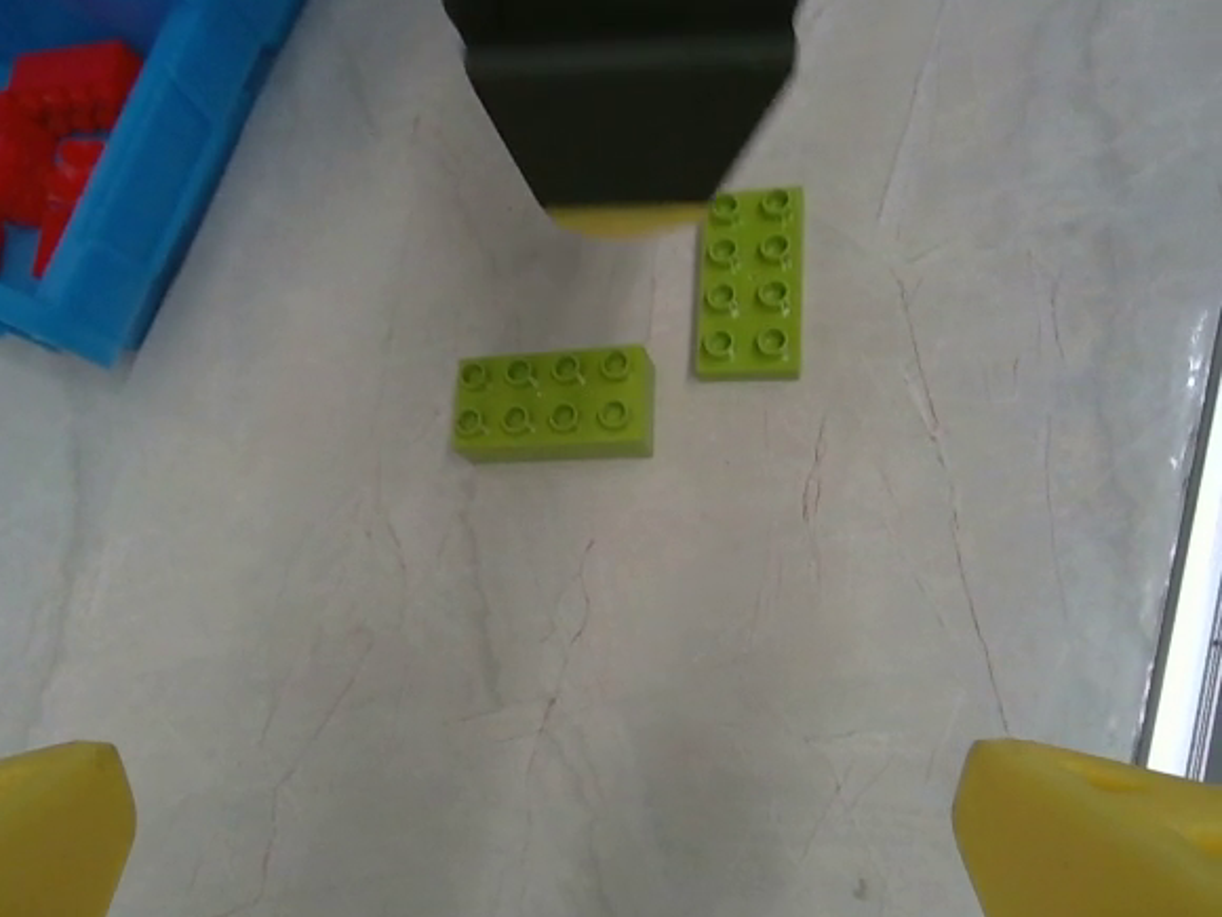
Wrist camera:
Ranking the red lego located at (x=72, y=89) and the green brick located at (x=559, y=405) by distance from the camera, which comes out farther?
The red lego lies farther out.
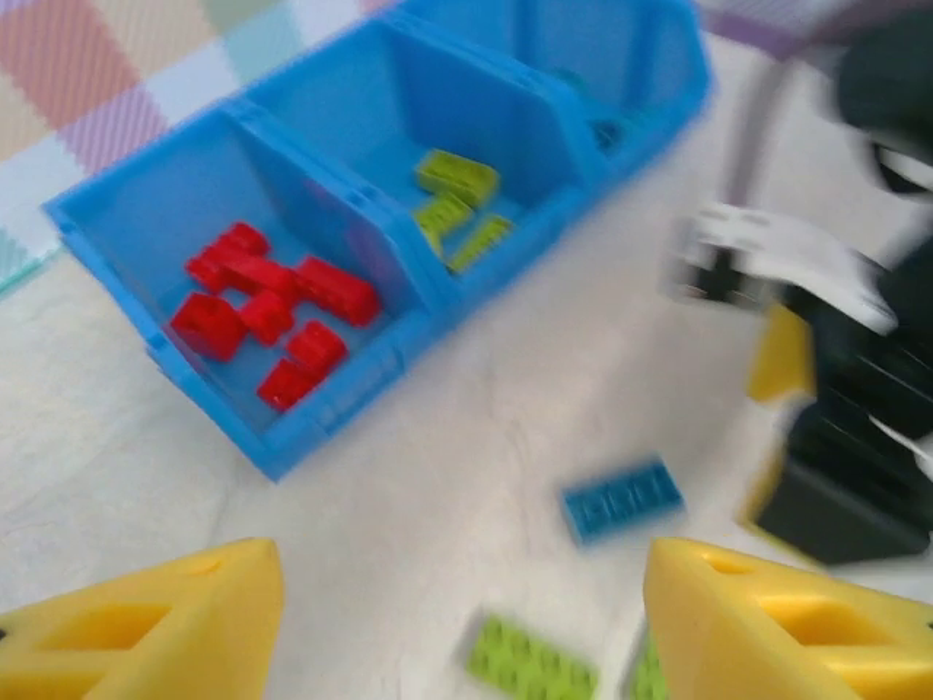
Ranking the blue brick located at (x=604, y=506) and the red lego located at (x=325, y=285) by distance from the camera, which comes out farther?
The red lego lies farther out.
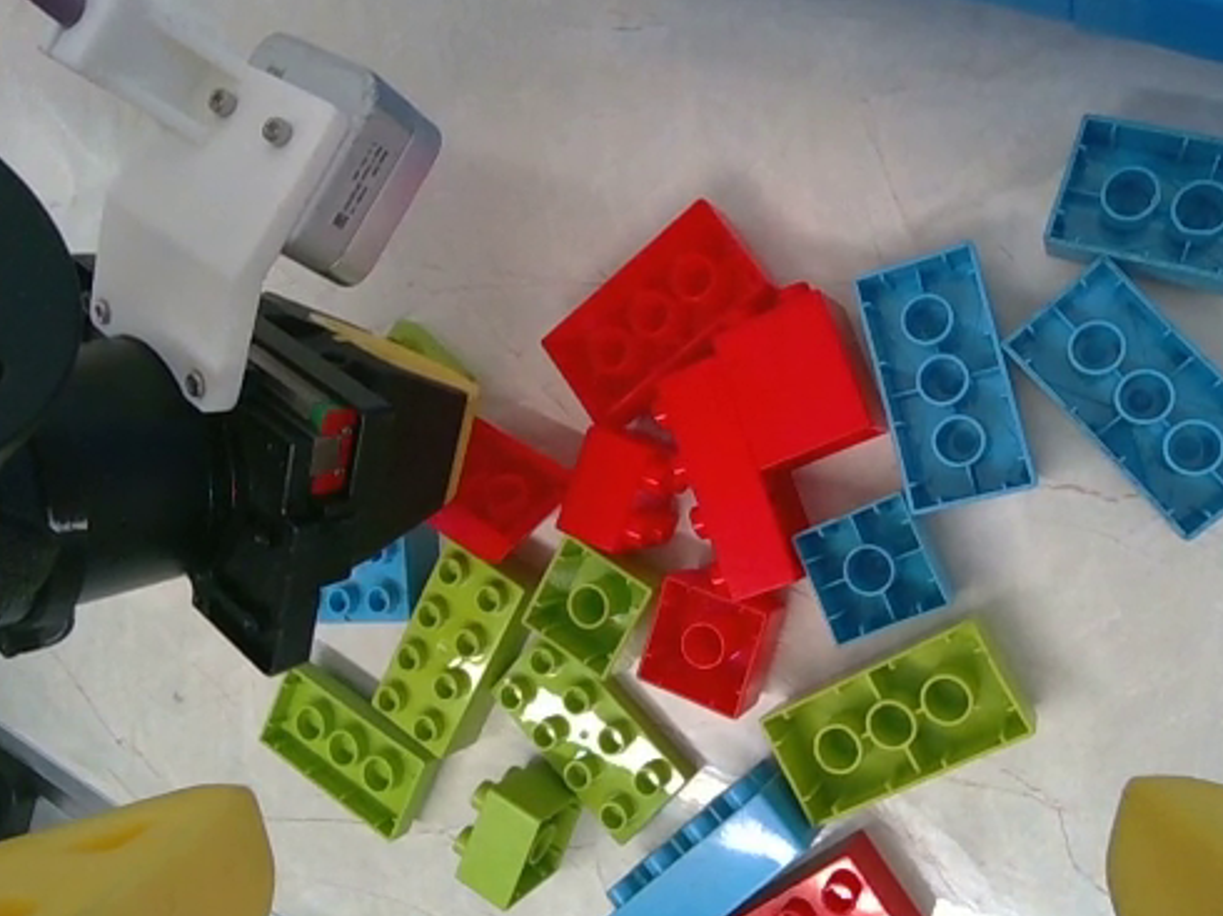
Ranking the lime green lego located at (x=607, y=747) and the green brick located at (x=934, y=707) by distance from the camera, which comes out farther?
The lime green lego lies farther out.
